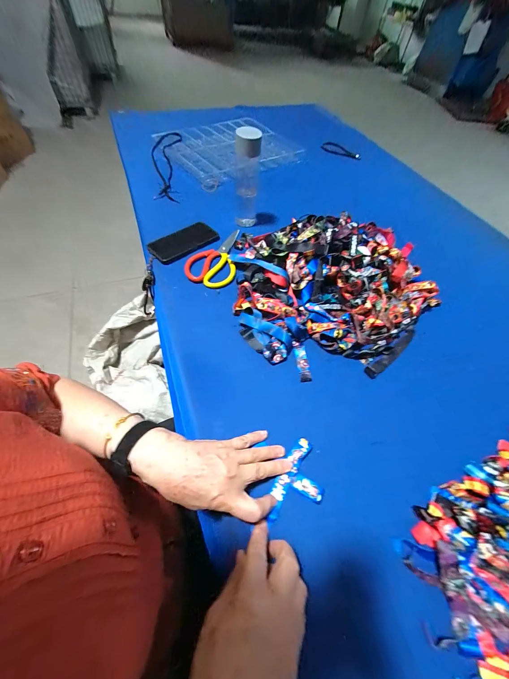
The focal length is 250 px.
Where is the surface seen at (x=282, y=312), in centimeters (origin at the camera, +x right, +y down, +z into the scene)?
(5.4, -5.2, 49.7)

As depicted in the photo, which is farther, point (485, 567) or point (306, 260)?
point (306, 260)

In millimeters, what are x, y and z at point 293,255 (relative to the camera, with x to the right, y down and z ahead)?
(85, -183, 552)

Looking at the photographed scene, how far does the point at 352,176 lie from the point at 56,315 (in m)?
1.763

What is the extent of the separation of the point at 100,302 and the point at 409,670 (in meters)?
1.767

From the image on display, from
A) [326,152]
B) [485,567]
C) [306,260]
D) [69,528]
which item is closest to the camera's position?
[69,528]

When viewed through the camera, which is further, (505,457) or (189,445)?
(505,457)

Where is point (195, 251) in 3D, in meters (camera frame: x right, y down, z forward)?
(-0.140, -0.208, 0.601)

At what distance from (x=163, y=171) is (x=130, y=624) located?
107.5 cm

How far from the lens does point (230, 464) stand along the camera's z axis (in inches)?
12.44

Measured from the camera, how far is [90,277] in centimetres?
164.7

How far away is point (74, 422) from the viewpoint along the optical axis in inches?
12.79

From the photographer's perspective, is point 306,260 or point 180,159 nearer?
point 306,260

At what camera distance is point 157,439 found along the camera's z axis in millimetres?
311

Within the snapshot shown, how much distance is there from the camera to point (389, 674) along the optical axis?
299mm

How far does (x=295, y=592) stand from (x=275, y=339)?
1.094 feet

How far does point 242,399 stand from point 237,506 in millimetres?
216

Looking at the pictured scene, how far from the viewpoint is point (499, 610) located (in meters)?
0.273

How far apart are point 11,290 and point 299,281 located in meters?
1.948

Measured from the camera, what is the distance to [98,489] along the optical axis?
241mm

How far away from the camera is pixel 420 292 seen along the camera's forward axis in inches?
21.11

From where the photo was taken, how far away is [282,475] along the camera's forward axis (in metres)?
0.356

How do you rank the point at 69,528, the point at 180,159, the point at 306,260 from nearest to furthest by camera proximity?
the point at 69,528 < the point at 306,260 < the point at 180,159
